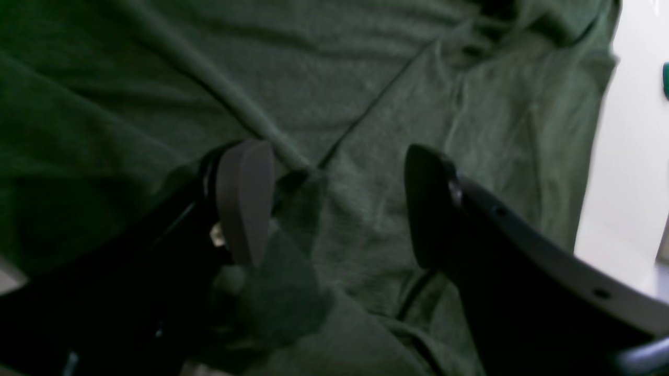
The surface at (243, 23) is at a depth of 5.7 inches.
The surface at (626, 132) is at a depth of 11.9 inches.
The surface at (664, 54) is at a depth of 12.6 inches.
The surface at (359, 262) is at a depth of 7.3 inches.
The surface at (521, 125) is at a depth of 9.2 inches.
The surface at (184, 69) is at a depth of 5.4 inches.
